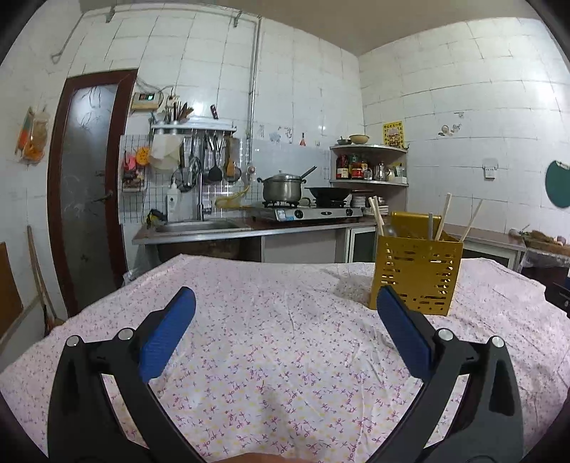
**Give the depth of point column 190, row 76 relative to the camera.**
1.25 meters

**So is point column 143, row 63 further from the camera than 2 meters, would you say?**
no

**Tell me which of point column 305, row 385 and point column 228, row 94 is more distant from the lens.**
point column 228, row 94

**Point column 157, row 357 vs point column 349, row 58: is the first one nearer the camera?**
yes

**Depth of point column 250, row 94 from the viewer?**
1.52 meters

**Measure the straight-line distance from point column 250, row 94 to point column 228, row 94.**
0.18 meters

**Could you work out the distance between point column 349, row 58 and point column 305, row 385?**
2.98 meters

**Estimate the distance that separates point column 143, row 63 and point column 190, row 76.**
0.42 meters

